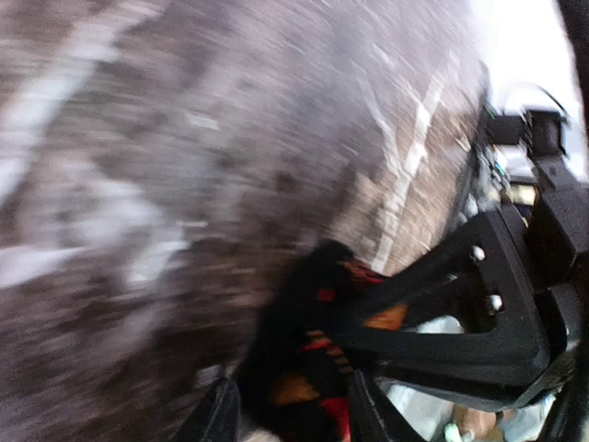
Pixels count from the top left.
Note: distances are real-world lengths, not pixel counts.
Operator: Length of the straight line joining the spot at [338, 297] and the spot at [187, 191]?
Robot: 7.8 centimeters.
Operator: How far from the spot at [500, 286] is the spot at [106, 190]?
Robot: 12.6 centimeters.
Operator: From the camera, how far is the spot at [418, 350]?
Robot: 9.3 centimeters.
